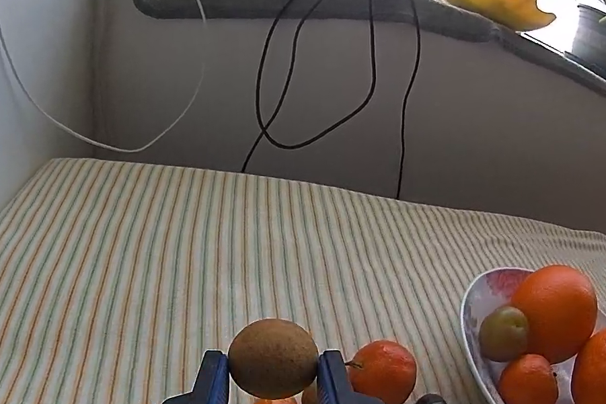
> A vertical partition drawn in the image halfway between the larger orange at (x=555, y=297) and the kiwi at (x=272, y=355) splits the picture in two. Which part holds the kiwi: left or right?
left
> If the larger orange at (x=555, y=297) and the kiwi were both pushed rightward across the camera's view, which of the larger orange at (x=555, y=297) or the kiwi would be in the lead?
the larger orange
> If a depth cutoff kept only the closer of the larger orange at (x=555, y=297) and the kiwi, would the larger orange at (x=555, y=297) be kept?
no
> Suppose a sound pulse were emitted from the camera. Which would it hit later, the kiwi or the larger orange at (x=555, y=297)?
the larger orange
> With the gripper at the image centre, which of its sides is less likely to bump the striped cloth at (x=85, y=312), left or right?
right
